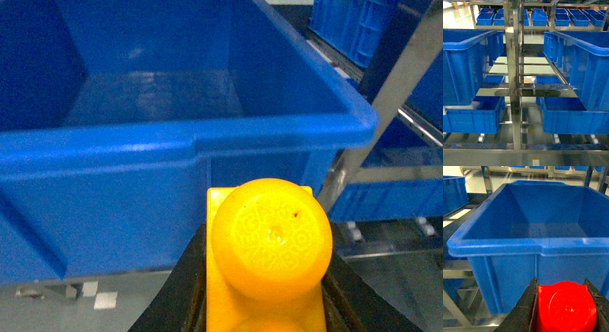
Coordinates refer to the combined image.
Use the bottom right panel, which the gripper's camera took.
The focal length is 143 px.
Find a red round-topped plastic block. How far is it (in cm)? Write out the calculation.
Pixel: (566, 308)
Opposite edges: (538, 306), (595, 306)
Apparent span = 595 - 538 = 57 px
True span: about 2.9 cm
Depth = focal length * true span / apparent span = 143 * 2.9 / 57 = 7.3 cm
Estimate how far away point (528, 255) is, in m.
0.192
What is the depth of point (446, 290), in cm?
46.2
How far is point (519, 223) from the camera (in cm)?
64.1
